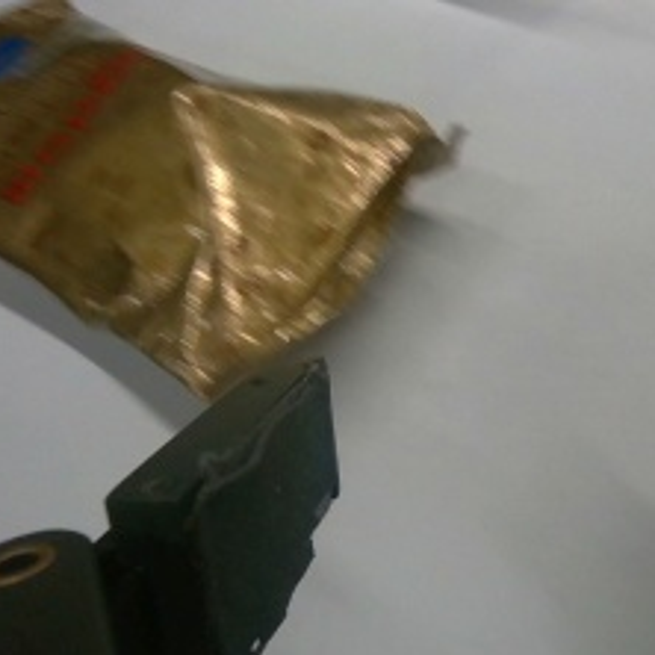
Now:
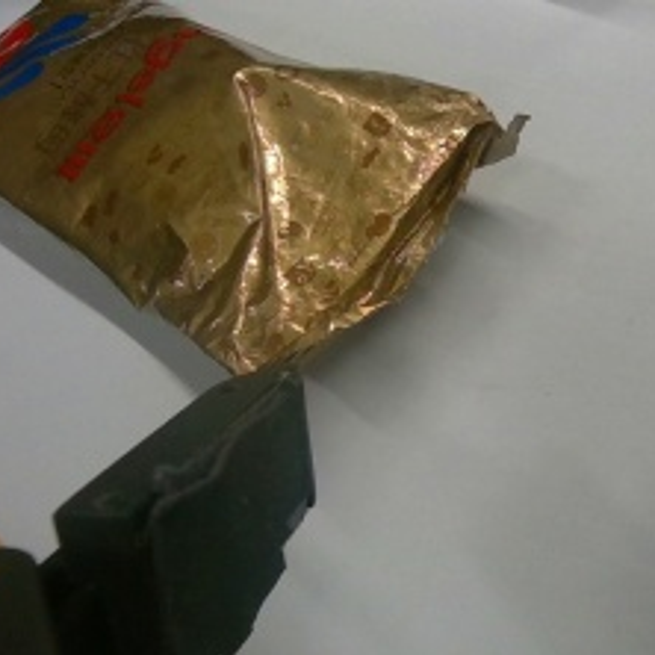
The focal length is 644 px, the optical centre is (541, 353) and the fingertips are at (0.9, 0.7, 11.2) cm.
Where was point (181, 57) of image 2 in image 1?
[124, 81]
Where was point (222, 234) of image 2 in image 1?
[171, 251]
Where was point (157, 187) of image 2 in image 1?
[104, 207]
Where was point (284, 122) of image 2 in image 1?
[229, 142]
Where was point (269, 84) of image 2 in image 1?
[213, 105]
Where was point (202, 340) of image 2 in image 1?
[154, 354]
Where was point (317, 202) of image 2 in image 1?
[264, 217]
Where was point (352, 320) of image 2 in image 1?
[303, 329]
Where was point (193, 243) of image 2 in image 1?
[141, 260]
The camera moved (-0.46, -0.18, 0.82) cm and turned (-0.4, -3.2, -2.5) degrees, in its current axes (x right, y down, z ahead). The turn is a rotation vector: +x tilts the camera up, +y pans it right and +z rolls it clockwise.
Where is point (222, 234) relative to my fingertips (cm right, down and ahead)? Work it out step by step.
Match in image 1: (171, 251)
Lens distortion: small
With the camera's turn undone = (171, 251) rotated by (0.4, 3.2, 2.5) degrees = (222, 235)
Parallax in y = 235 - 234 = 1 px, too small to triangulate
Depth by eye ≈ 13.6 cm
Right of the camera = (x - centre x) · depth / focal length = (222 - 541) · 13.6 / 644 = -6.7 cm
Down from the camera = (y - centre y) · depth / focal length = (234 - 353) · 13.6 / 644 = -2.5 cm
Offset = (right, down, depth) - fingertips = (-6.7, -2.5, 13.6) - (0.9, 0.7, 11.2) = (-7.6, -3.2, 2.4) cm
Between the fingers? no
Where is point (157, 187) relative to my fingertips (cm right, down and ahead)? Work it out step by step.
Match in image 1: (104, 207)
Lens distortion: small
With the camera's turn undone = (104, 207) rotated by (0.4, 3.2, 2.5) degrees = (161, 190)
Parallax in x = 161 - 157 = 4 px, too small to triangulate
Depth by eye ≈ 14.4 cm
Right of the camera = (x - centre x) · depth / focal length = (157 - 541) · 14.4 / 644 = -8.6 cm
Down from the camera = (y - centre y) · depth / focal length = (187 - 353) · 14.4 / 644 = -3.7 cm
Offset = (right, down, depth) - fingertips = (-8.6, -3.7, 14.4) - (0.9, 0.7, 11.2) = (-9.5, -4.4, 3.2) cm
Between the fingers? no
